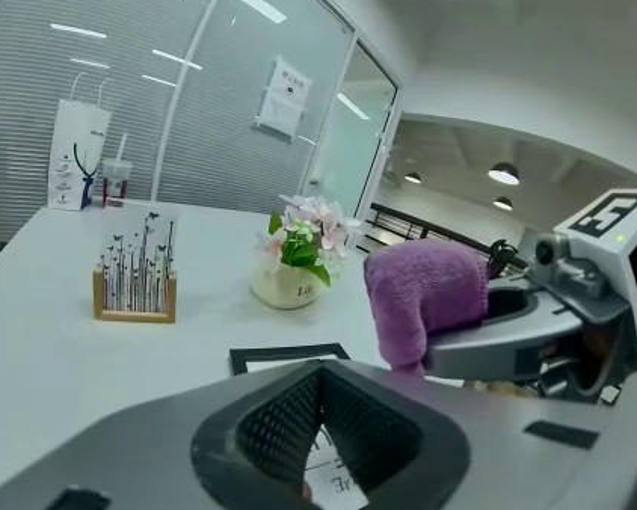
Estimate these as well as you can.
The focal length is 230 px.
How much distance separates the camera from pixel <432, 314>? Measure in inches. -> About 4.8 inches from the camera.
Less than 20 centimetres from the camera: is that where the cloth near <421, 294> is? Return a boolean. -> True
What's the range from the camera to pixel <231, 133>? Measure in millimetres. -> That's 1312 millimetres.
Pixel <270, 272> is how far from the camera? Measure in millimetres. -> I'd estimate 335 millimetres.
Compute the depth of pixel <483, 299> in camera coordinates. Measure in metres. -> Approximately 0.119 metres.
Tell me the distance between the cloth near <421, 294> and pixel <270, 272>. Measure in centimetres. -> Approximately 25.1 centimetres.
